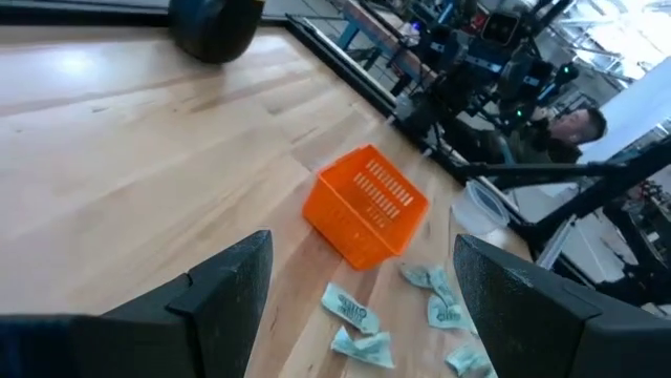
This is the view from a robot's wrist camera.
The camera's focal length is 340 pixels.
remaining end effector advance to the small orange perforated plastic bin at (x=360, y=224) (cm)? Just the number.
20.3

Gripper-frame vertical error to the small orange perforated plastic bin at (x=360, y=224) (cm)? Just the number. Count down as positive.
8.6

